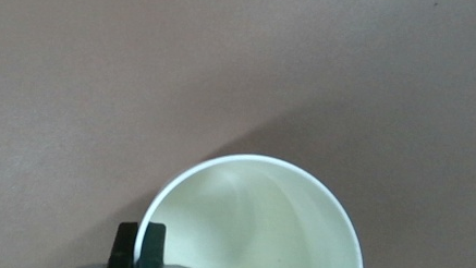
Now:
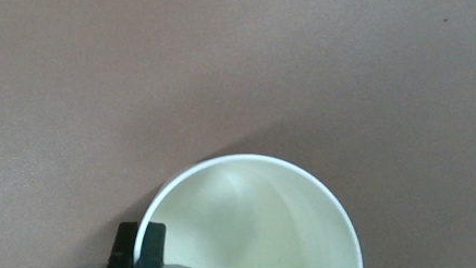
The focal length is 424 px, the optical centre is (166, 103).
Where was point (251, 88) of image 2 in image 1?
[255, 65]
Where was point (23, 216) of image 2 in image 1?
[55, 174]
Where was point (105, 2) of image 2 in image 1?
out of view
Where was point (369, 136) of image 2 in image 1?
[361, 109]
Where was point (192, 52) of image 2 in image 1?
[203, 33]
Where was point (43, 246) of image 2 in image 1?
[72, 200]
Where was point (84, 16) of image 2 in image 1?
[107, 1]
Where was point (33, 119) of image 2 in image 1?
[63, 91]
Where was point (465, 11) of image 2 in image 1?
out of view
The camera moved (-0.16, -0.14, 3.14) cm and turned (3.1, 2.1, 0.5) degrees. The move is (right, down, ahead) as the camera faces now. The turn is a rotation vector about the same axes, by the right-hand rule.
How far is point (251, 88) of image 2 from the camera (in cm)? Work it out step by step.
Match in image 1: (255, 65)
Lens distortion: small
Without the rotation = (255, 65) rotated by (-3.1, -2.1, -0.5) degrees = (238, 88)
Parallax in x = 238 - 251 = -13 px
Pixels from centre = 238 - 166 = 72 px
Depth = (focal length * move right - pixels from centre * move ahead) / parallax = (424 * (-0.16) - 72 * 3.14) / (-13) = (-67.84 - 226.08) / (-13) = -293.92 / (-13) = 22.6 cm
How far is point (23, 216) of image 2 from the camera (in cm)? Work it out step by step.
Match in image 1: (55, 174)
Lens distortion: small
Without the rotation = (55, 174) rotated by (-3.1, -2.1, -0.5) degrees = (38, 200)
Parallax in y = 200 - 216 = -16 px
Pixels from centre = 200 - 103 = 97 px
Depth = (focal length * move down - pixels from centre * move ahead) / parallax = (424 * (-0.14) - 97 * 3.14) / (-16) = (-59.36 - 304.58) / (-16) = -363.94 / (-16) = 22.7 cm
